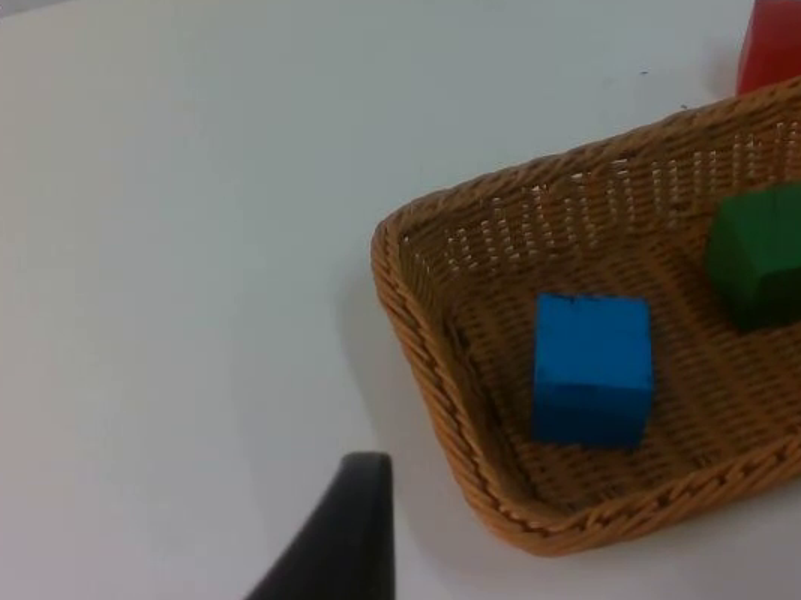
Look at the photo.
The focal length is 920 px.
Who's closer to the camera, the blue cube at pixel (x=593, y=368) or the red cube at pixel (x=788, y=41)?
the blue cube
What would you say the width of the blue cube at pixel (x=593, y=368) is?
1.9 inches
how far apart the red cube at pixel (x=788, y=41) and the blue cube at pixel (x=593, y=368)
10.7 inches
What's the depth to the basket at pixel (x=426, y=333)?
16.1 inches
